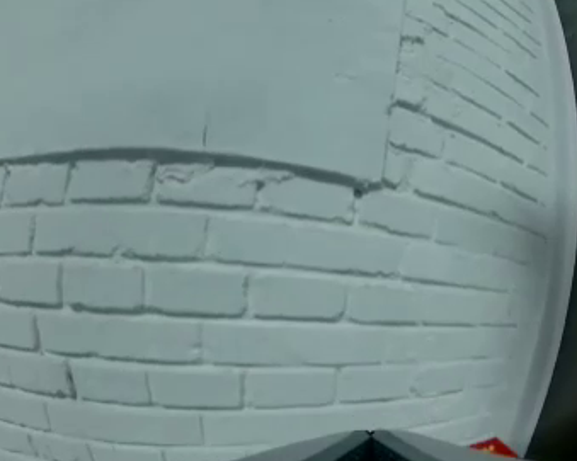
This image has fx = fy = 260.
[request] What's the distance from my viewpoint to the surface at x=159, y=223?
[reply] 30.2 centimetres.
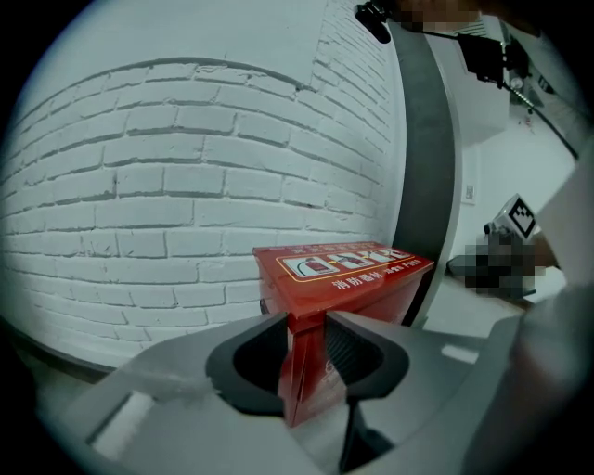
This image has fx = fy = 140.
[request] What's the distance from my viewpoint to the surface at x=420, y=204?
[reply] 41.3 centimetres.
